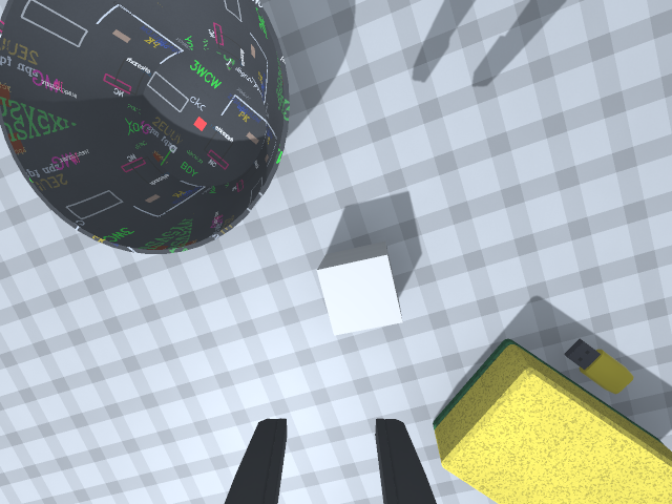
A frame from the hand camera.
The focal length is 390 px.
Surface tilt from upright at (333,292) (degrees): 90
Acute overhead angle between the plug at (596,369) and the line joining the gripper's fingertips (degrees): 35
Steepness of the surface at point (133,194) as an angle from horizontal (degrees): 66
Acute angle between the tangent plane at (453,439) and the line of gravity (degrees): 1
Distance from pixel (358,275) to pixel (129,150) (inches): 5
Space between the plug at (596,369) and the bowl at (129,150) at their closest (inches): 7
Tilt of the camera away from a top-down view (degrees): 14
